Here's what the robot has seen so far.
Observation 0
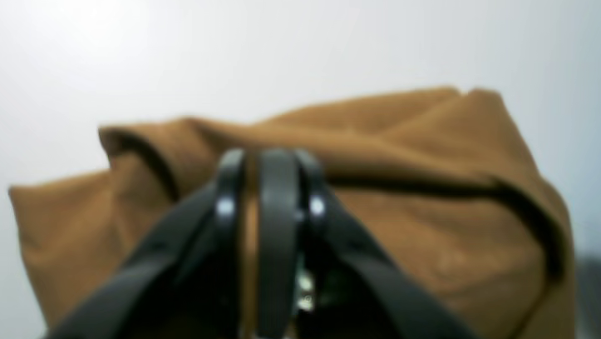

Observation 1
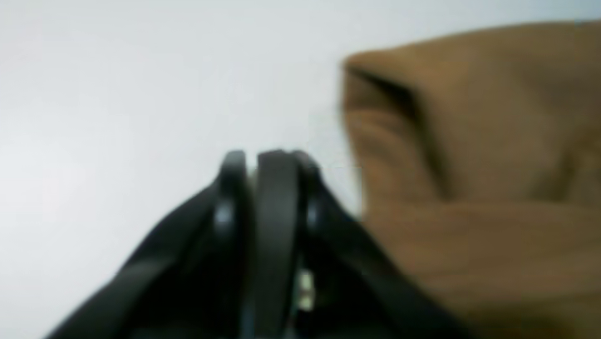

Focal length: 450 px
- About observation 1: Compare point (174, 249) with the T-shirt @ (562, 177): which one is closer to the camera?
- Point (174, 249).
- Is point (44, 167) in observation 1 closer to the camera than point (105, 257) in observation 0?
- Yes.
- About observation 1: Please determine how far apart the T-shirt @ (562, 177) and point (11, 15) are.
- Roughly 16.6 centimetres.
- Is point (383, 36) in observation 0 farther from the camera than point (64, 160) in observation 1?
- Yes.
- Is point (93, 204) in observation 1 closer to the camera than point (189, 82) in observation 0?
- Yes.
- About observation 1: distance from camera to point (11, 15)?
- Roughly 11.6 centimetres.
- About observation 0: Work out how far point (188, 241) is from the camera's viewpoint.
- Roughly 8.7 centimetres.
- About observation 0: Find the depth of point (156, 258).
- Roughly 8.0 centimetres.
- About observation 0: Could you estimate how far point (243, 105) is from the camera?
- Roughly 20.5 centimetres.
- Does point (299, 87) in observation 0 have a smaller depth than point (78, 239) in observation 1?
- No.
